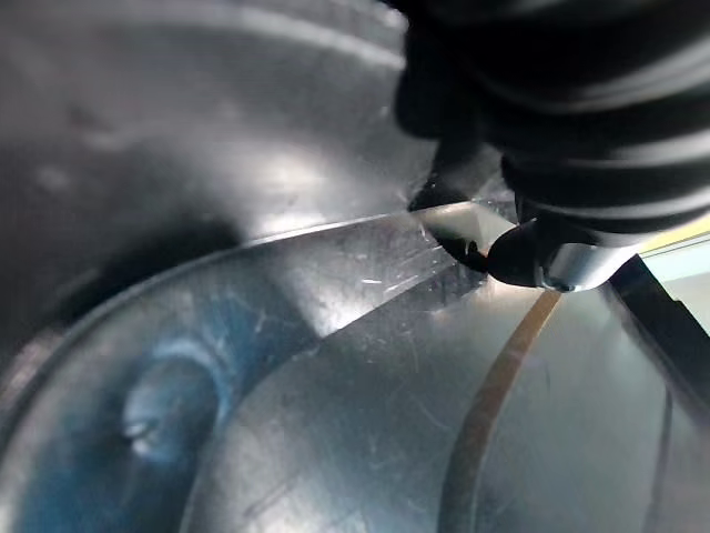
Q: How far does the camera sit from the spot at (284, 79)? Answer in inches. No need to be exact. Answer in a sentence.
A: It's roughly 2 inches from the lens.
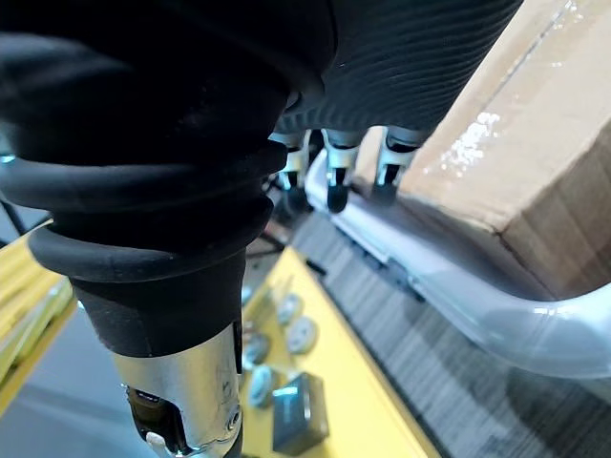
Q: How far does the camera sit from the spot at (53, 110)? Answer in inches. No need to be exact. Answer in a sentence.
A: It's roughly 2 inches from the lens.
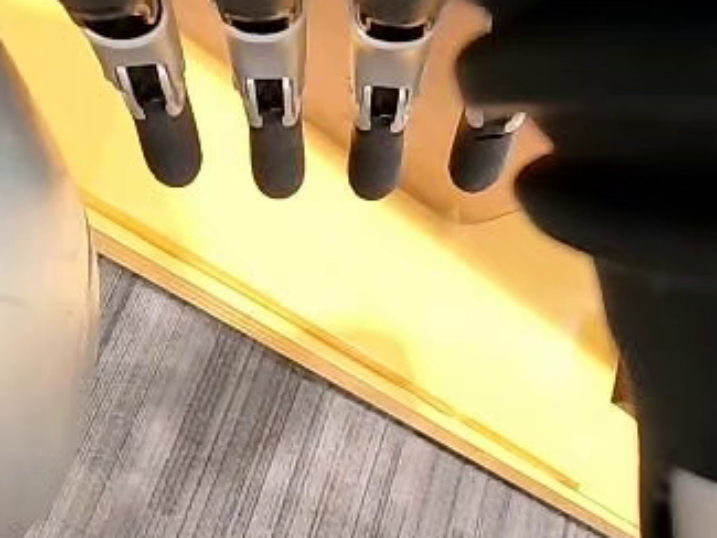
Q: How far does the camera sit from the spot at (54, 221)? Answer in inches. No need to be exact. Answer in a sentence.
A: It's roughly 3 inches from the lens.
